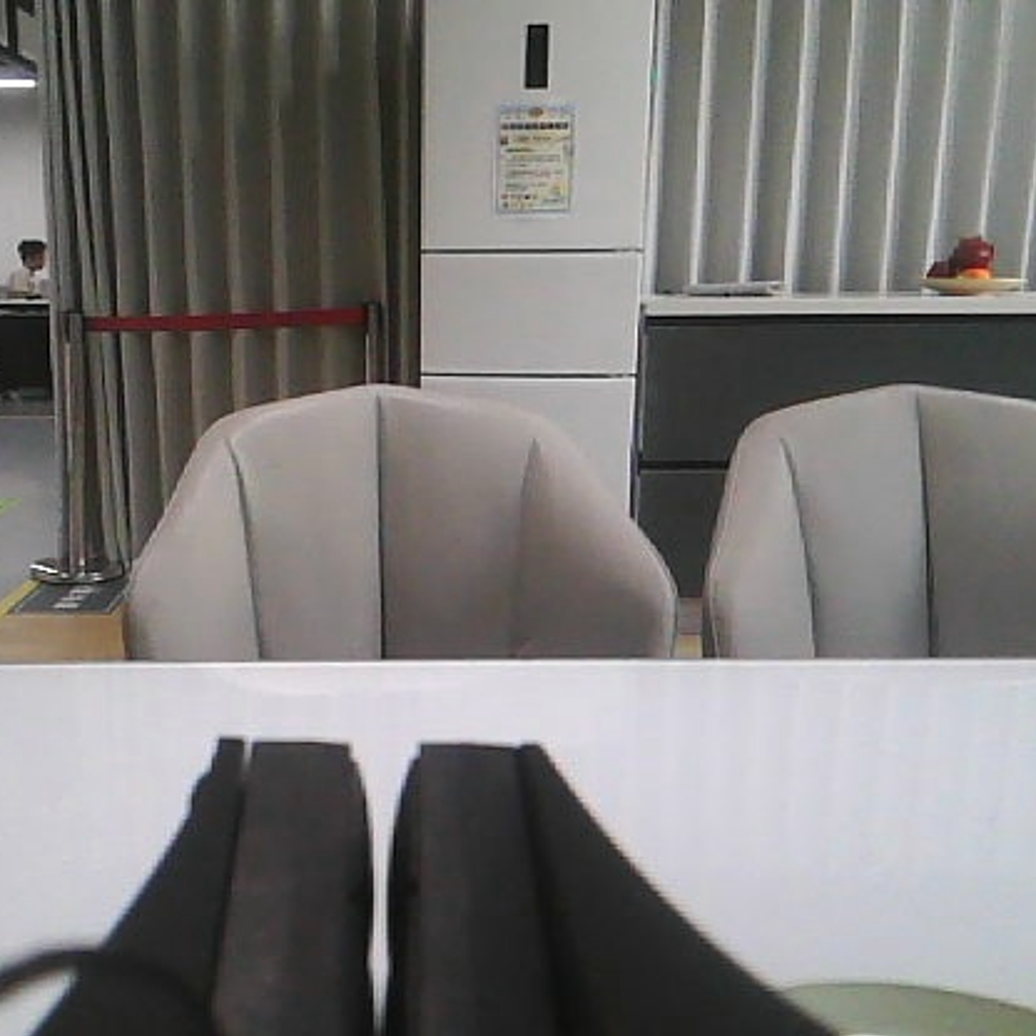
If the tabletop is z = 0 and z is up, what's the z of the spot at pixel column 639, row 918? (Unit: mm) approx. 244 millimetres
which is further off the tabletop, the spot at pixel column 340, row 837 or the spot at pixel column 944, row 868 the spot at pixel column 340, row 837
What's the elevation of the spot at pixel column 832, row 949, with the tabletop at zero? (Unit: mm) approx. 0 millimetres
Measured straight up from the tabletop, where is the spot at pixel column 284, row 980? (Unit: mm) approx. 240 millimetres
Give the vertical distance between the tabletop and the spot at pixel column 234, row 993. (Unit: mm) approx. 240 millimetres
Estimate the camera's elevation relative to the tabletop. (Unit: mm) approx. 286 millimetres
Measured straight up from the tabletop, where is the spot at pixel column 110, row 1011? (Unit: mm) approx. 243 millimetres
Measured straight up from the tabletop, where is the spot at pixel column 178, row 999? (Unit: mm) approx. 242 millimetres
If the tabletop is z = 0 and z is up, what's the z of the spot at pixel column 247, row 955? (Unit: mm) approx. 241 millimetres
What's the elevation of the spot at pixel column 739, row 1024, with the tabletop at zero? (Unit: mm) approx. 243 millimetres
